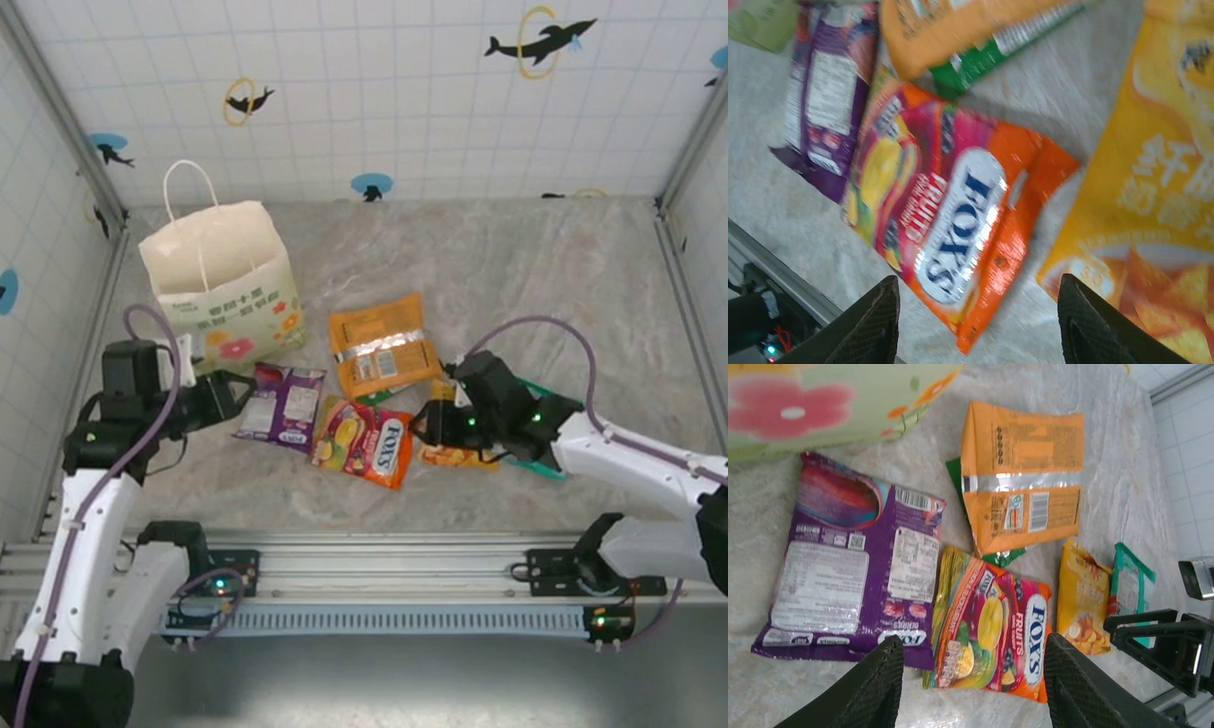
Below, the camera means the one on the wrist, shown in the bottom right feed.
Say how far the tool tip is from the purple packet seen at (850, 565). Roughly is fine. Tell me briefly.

About 16 centimetres.

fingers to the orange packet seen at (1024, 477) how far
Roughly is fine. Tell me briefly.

25 centimetres.

